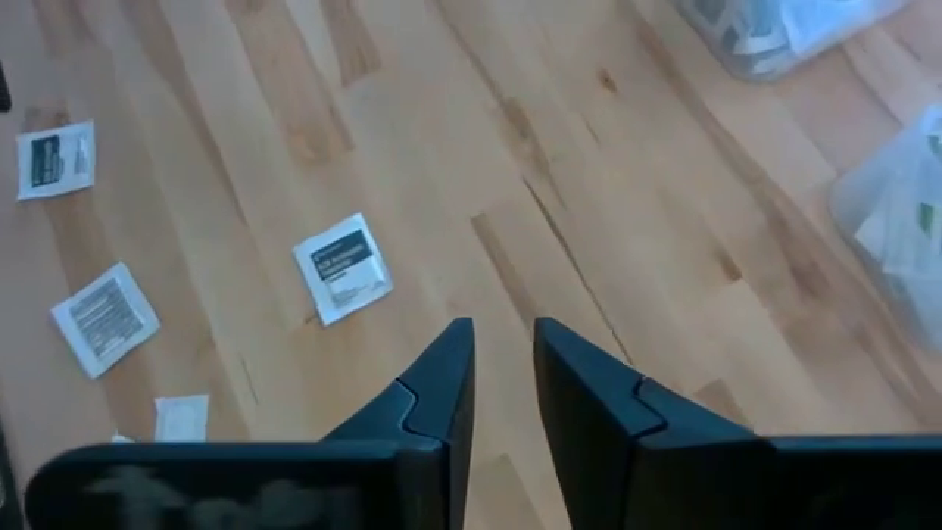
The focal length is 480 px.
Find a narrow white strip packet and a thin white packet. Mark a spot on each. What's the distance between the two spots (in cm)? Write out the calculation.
Narrow white strip packet: pixel (342, 264), depth ≈ 30.3 cm
Thin white packet: pixel (56, 149), depth ≈ 33.6 cm
Difference across the image ≈ 22.7 cm
Depth difference = 33.6 − 30.3 = 3.3 cm
Straight-line distance = √(difference across the image² + depth difference²) = √(22.7² + 3.3²) = 22.9 cm
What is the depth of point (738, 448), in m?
0.043
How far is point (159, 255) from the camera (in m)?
0.313
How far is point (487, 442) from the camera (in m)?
0.275
